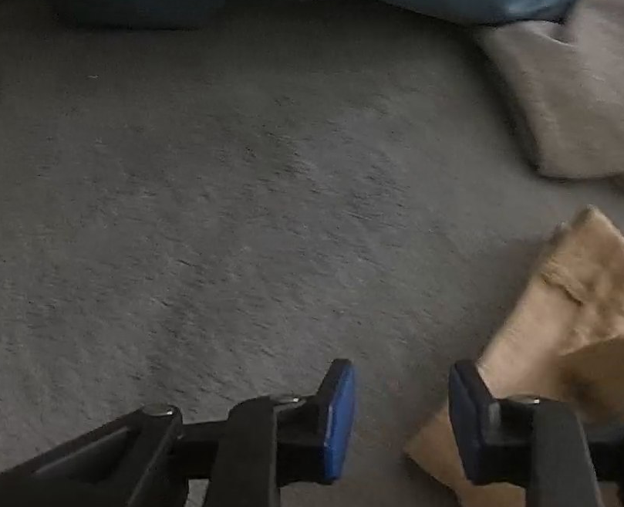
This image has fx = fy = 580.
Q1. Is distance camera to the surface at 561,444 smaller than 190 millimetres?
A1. yep

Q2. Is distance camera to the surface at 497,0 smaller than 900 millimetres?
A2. yep

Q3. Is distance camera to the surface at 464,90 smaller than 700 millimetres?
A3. yep

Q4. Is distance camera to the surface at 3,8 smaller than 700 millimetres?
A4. yep

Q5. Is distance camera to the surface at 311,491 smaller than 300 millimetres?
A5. yep

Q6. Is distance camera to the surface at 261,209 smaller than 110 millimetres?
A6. nope

